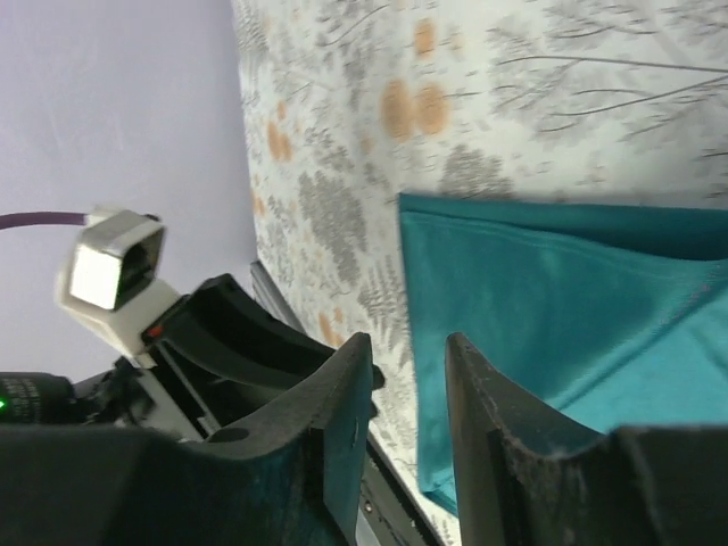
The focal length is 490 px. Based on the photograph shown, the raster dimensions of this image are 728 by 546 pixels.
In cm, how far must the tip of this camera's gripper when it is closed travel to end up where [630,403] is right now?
11.6

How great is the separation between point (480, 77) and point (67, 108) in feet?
1.828

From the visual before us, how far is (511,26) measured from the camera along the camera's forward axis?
217mm

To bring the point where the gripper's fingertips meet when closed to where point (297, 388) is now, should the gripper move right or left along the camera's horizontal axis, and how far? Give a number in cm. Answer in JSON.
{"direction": "left", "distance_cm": 2.7}

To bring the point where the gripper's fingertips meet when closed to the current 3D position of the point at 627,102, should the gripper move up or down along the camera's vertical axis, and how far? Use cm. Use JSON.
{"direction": "up", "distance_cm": 8.3}

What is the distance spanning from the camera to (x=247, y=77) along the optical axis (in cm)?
60.4

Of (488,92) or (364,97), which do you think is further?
(364,97)

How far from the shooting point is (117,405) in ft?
0.993

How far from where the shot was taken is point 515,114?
0.227 m

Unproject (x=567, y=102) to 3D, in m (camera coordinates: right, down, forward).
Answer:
(0.085, -0.071, 0.199)

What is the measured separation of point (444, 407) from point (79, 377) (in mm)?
681

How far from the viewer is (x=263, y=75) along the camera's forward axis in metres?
0.549

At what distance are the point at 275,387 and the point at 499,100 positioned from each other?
7.36 inches

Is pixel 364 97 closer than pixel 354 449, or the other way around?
pixel 354 449

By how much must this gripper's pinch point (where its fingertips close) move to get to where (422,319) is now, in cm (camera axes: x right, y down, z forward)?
(2.7, 1.2, 18.8)

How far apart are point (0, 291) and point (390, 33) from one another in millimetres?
645

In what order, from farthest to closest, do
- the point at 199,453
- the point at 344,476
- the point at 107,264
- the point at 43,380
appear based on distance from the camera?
the point at 43,380 > the point at 107,264 > the point at 344,476 > the point at 199,453

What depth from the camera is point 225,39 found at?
0.643 metres

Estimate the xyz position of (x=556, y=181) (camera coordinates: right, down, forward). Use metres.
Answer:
(0.087, -0.041, 0.214)

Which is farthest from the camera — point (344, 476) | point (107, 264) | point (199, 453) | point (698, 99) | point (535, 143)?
point (107, 264)

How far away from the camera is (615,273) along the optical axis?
0.178 meters

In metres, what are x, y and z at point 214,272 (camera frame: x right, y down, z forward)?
(-0.238, 0.000, 0.818)

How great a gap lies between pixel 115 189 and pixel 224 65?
0.219 m

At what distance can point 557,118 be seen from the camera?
0.205 meters

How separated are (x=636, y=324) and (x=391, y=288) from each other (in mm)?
225

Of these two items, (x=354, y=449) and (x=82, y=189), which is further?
(x=82, y=189)

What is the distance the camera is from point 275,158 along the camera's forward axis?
578 mm
